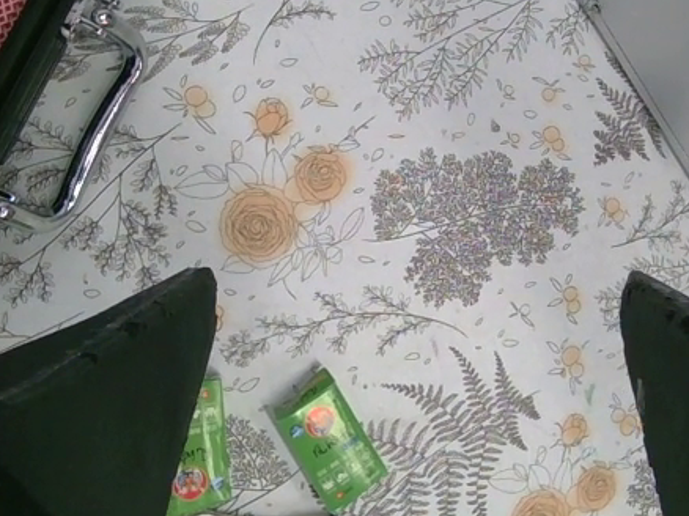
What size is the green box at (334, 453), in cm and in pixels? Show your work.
Real span ≈ 6.0 cm
Opposite edges: (299, 395), (360, 494)
Span in pixels = sqrt((360 - 299)^2 + (494 - 395)^2) = 116 px
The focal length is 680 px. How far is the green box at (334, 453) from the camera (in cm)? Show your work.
Depth = focal length * real span / span in pixels = 680 * 6.0 / 116 = 35.2 cm
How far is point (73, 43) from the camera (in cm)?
32.0
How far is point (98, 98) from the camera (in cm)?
32.4
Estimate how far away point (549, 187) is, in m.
0.404
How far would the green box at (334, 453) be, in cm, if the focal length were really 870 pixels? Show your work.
Depth = focal length * real span / span in pixels = 870 * 6.0 / 116 = 45.0 cm
